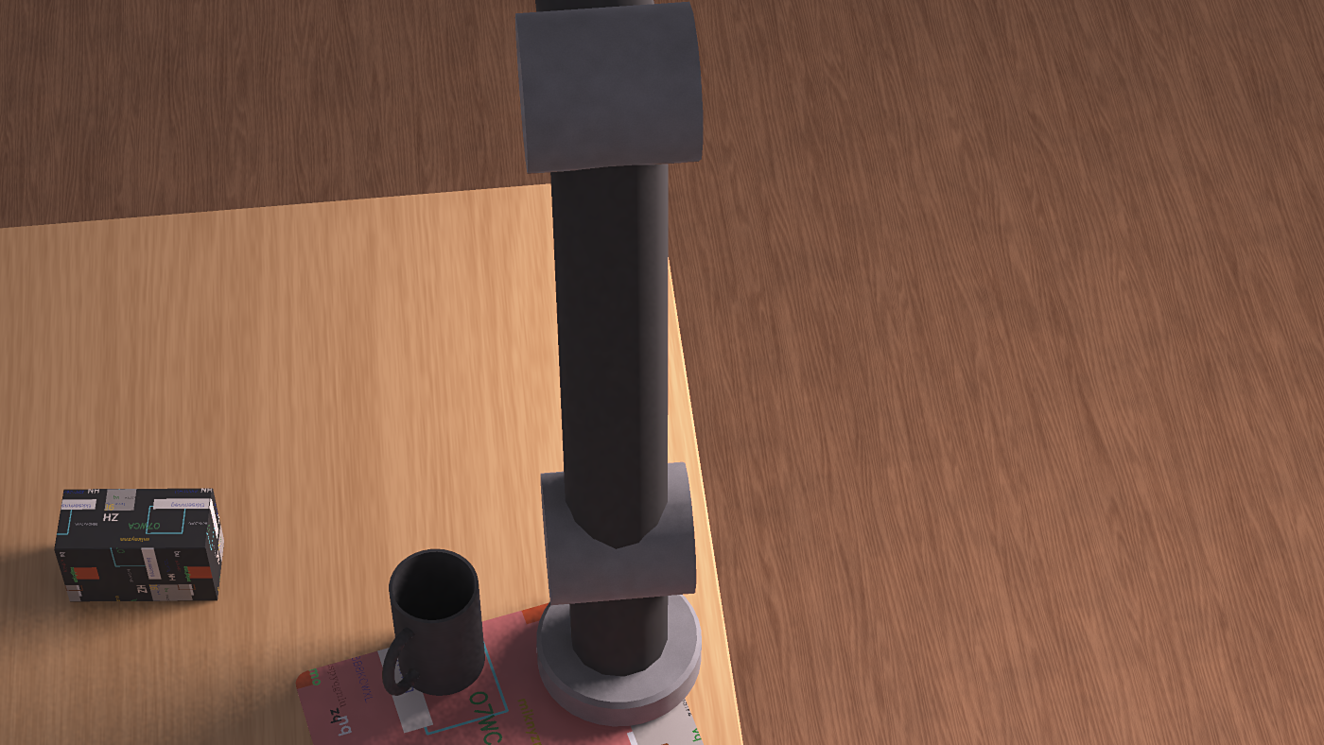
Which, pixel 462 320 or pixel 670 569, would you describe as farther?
pixel 462 320

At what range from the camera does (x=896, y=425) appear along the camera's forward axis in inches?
132.69

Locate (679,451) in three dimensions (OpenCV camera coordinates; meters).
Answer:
(0.015, 0.070, 2.354)

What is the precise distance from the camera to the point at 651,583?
204.4 centimetres

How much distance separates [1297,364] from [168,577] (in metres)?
1.736

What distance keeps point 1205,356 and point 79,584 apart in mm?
1708

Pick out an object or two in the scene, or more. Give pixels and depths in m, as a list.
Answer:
- box (140, 545): 2.194 m

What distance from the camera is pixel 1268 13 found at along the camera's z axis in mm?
3841

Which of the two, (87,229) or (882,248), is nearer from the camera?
(87,229)

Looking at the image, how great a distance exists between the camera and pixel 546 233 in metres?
2.515

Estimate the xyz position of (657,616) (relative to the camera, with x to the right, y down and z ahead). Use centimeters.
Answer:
(-0.3, 19.5, 212.6)

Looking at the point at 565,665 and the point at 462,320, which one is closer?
the point at 565,665

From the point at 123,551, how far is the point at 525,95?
712mm

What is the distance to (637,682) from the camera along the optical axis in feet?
7.092

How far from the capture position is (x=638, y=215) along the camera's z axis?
176.3cm

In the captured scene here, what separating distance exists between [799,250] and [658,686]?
57.80 inches

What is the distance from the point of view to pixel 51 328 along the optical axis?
243.9 cm

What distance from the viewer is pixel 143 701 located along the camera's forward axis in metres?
2.192
